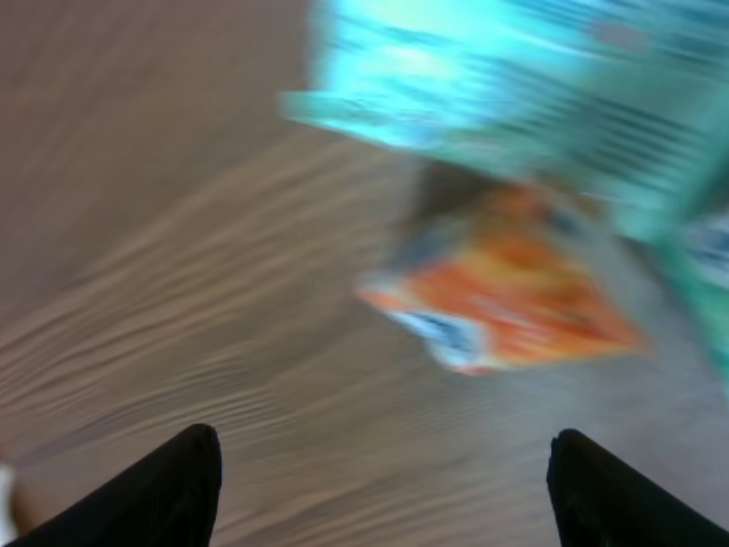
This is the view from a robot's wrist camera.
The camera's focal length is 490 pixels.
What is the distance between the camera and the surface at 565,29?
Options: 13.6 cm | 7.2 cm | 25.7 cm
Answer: 13.6 cm
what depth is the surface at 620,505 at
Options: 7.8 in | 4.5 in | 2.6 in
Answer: 2.6 in
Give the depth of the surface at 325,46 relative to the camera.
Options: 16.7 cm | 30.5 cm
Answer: 16.7 cm
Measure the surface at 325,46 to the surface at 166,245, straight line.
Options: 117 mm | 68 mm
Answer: 117 mm
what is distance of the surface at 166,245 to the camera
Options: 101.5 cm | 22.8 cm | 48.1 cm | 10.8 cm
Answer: 22.8 cm
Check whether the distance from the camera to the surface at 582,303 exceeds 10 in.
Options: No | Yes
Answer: No
